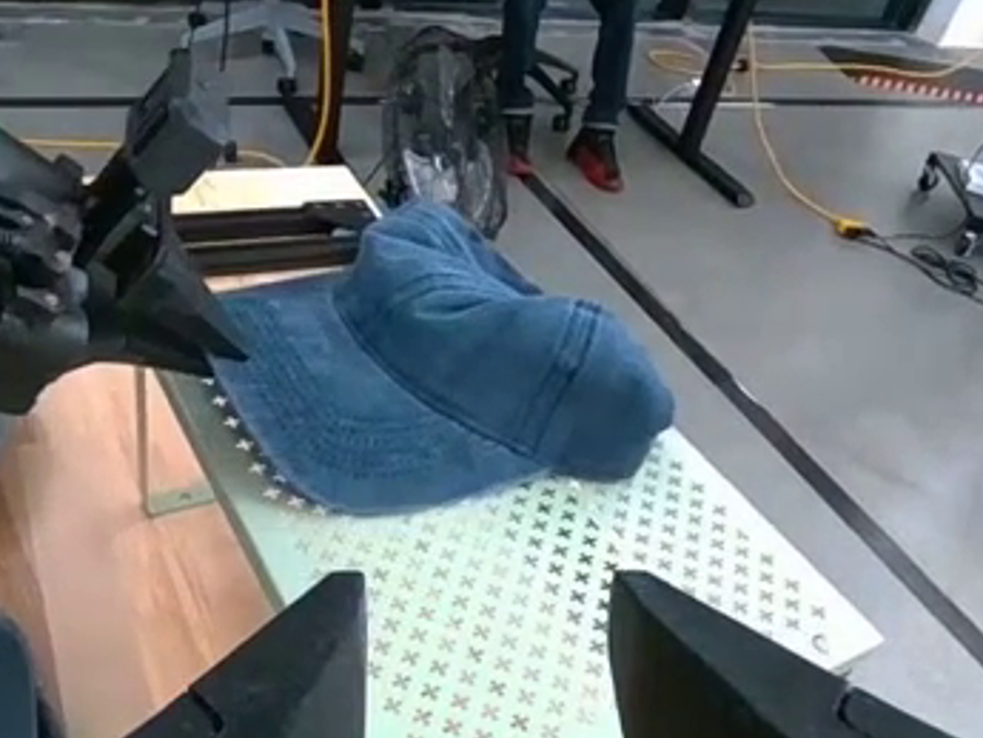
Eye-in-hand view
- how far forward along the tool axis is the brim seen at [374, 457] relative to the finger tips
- approx. 28.1 cm
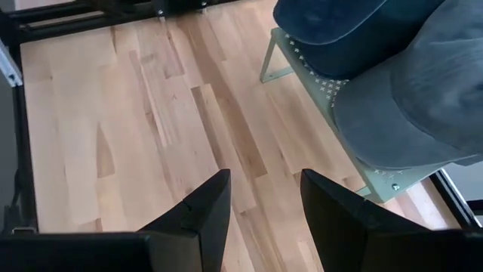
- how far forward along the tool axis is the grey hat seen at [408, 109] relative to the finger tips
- approx. 18.4 cm
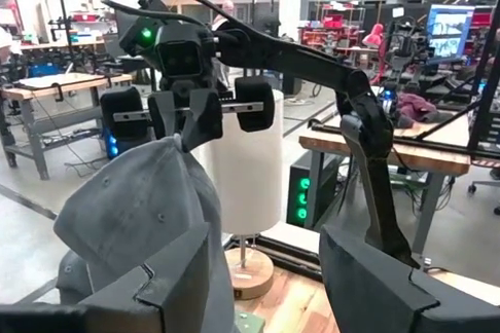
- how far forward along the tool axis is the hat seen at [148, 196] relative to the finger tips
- approx. 16.9 cm
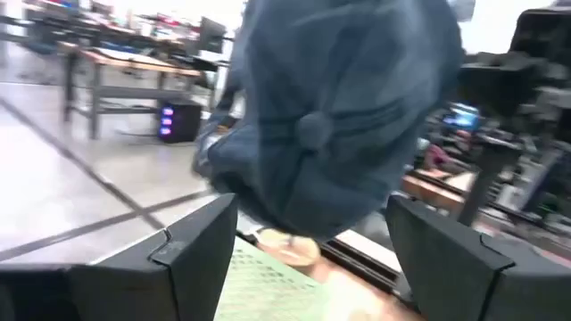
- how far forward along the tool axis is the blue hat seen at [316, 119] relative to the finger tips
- approx. 4.2 cm
